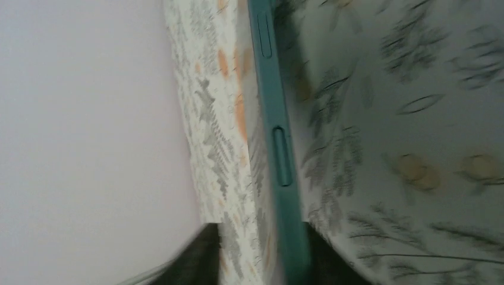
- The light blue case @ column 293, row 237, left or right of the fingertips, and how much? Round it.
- Right 1 cm
